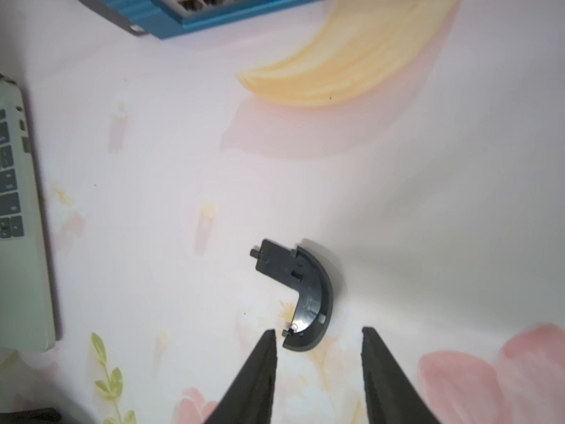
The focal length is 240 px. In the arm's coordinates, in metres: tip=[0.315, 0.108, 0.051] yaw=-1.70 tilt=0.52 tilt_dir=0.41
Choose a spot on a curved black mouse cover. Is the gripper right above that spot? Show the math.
Curved black mouse cover: at (300, 290)
Going straight down, the gripper lands at: (339, 300)
Error right in the picture: about -0.023 m
Error up in the picture: about 0.004 m
Picture right, in the arm's axes = (cos(yaw), sin(yaw)) = (cos(-1.70), sin(-1.70)) = (-0.129, -0.992)
Picture up, in the arm's axes = (-sin(yaw), cos(yaw)) = (0.992, -0.129)
Move = error right * picture right + error up * picture up = -0.023 * (-0.129, -0.992) + 0.004 * (0.992, -0.129) = (0.007, 0.022) m
Goal = tip + move = (0.315, 0.108) + (0.007, 0.022) = (0.322, 0.130) m
Length of the move = sqrt(0.007^2 + 0.022^2) = 0.023 m
Lined up (within 0.02 m)? 0.023 >= 0.02, so no
